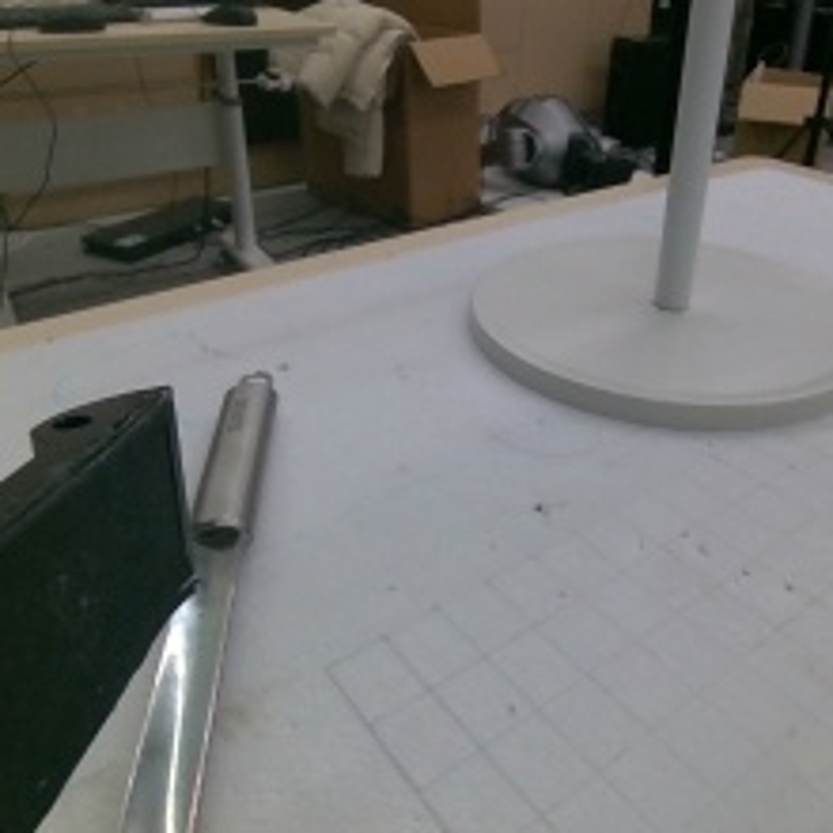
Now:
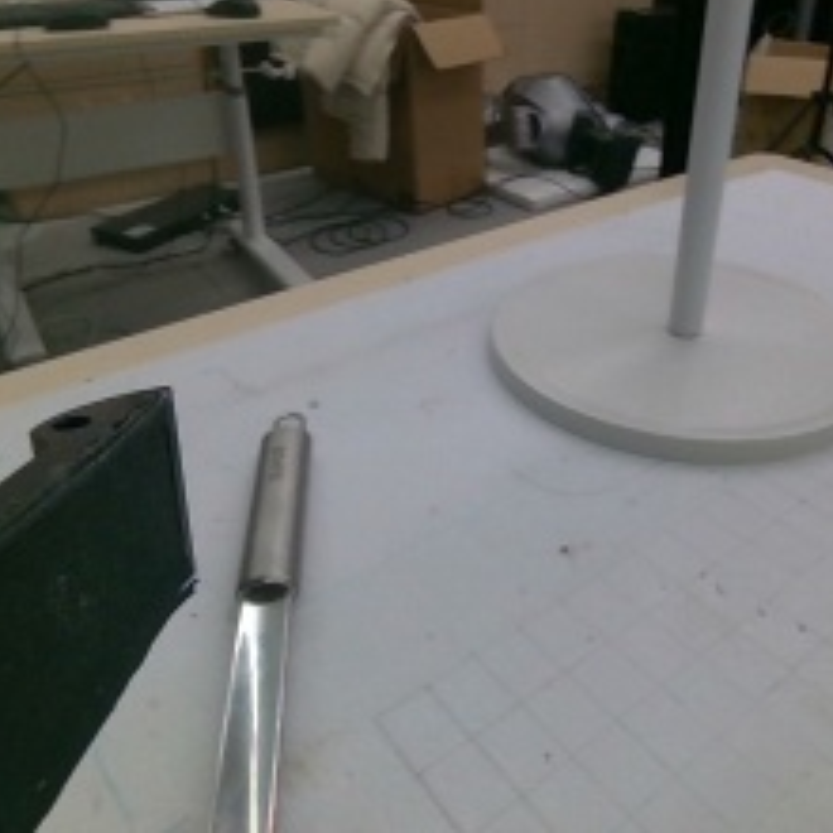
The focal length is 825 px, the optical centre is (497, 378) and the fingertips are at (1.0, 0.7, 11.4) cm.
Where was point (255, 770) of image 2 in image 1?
[187, 716]
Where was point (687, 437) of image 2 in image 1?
[671, 401]
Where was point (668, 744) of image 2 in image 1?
[642, 698]
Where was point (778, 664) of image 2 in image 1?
[762, 622]
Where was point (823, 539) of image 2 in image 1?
[812, 503]
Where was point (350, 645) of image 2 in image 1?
[303, 595]
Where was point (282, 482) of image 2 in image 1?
[242, 433]
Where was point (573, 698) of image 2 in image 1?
[541, 652]
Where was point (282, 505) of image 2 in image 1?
[240, 454]
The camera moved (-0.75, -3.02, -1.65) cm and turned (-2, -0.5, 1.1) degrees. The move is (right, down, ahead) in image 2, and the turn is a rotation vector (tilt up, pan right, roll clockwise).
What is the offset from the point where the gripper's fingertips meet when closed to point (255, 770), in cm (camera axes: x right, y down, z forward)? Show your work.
Match in image 1: (187, 716)
Lens distortion: small
With the camera's turn undone = (187, 716) rotated by (2, 0.5, -1.1) degrees = (205, 688)
Parallax in y = 688 - 770 = -82 px
Pixels from centre = 688 - 378 = 310 px
Depth = (focal length × move down - pixels from centre × move ahead) / parallax = (825 × (-3.02) - 310 × (-1.65)) / (-82) = (-2491.5 - (-511.5)) / (-82) = -1980 / (-82) = 24.1 cm
Right of the camera = (x - centre x) × depth / focal length = (255 - 497) × 24.1 / 825 = -7.1 cm
Down from the camera = (y - centre y) × depth / focal length = (770 - 378) × 24.1 / 825 = 11.5 cm
Offset = (right, down, depth) - fingertips = (-7.1, 11.5, 24.1) - (1.0, 0.7, 11.4) = (-8.1, 10.8, 12.7) cm
Would closing now pinch that exact spot? no
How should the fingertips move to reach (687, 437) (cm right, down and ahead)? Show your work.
Match in image 1: (671, 401)
Lens distortion: small
With the camera's turn undone = (671, 401) rotated by (2, 0.5, -1.1) degrees = (679, 369)
Parallax in y = 369 - 437 = -68 px
Pixels from centre = 369 - 378 = -9 px
Depth = (focal length × move down - pixels from centre × move ahead) / parallax = (825 × (-3.02) - (-9) × (-1.65)) / (-68) = (-2491.5 - 14.85) / (-68) = -2506.35 / (-68) = 36.9 cm
Right of the camera = (x - centre x) × depth / focal length = (687 - 497) × 36.9 / 825 = 8.5 cm
Down from the camera = (y - centre y) × depth / focal length = (437 - 378) × 36.9 / 825 = 2.6 cm
Offset = (right, down, depth) - fingertips = (8.5, 2.6, 36.9) - (1.0, 0.7, 11.4) = (7.5, 1.9, 25.5) cm
Would closing now pinch that exact spot? no
